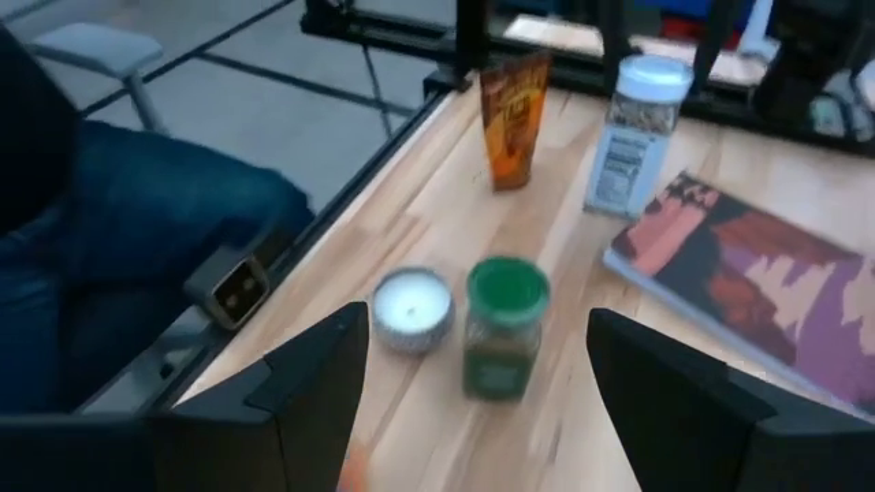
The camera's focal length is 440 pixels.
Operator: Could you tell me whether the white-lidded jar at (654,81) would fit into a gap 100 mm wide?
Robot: Yes
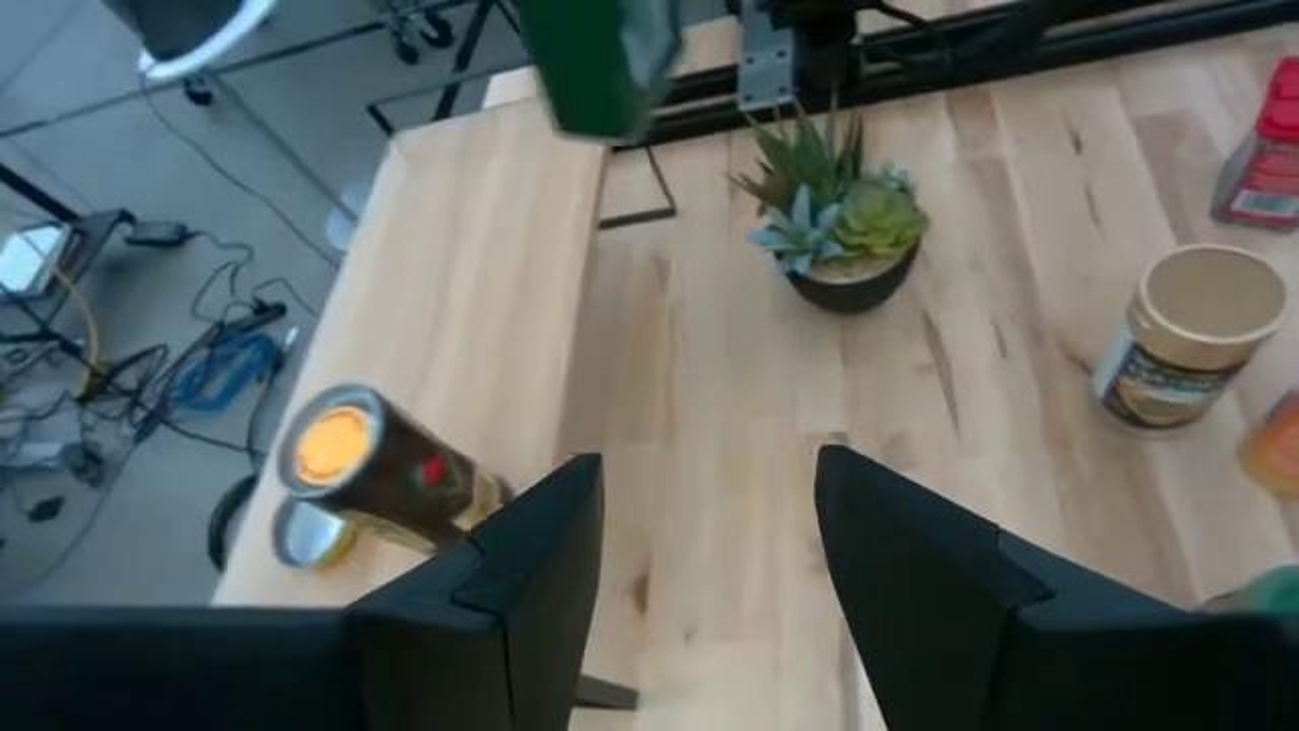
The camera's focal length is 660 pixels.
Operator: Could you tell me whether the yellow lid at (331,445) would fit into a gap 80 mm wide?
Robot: Yes
